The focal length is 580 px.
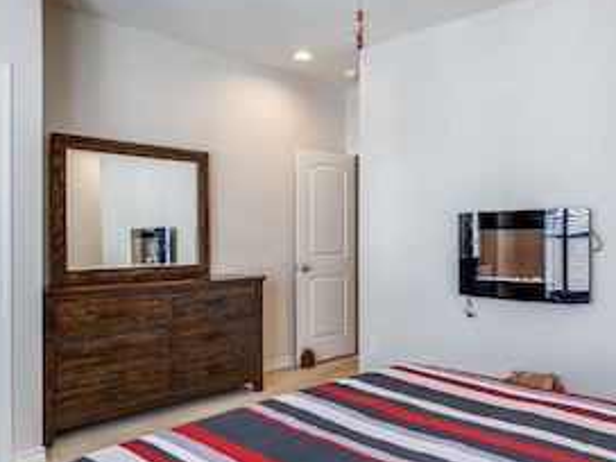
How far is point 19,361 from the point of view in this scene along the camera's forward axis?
3.21 m

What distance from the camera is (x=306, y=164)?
5275mm

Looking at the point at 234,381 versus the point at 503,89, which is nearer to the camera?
the point at 503,89

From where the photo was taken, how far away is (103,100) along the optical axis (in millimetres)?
4213

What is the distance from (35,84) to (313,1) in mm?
1653

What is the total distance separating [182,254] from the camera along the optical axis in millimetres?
4518

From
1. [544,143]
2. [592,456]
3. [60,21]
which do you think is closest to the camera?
[592,456]

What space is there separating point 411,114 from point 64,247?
2471mm

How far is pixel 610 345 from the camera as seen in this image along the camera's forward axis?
3127 millimetres

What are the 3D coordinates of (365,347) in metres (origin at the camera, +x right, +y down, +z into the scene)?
(0.47, 0.90, 4.48)

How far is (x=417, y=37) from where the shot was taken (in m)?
4.14

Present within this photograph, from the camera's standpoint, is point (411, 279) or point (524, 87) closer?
point (524, 87)

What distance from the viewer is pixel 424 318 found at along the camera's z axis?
4.06 metres

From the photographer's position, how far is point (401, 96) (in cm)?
425

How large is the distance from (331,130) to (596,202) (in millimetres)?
2989

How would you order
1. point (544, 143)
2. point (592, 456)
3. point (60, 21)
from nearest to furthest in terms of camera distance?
point (592, 456)
point (544, 143)
point (60, 21)

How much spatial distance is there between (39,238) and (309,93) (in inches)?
116

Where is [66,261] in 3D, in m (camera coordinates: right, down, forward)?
(-1.48, 0.20, 3.86)

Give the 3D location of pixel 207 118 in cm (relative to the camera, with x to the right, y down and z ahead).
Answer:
(-76, -88, 474)

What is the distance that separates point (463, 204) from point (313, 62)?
1.97 metres

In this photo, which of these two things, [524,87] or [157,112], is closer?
[524,87]

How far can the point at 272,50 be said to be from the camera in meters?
4.70

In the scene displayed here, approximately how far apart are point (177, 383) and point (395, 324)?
1561 mm
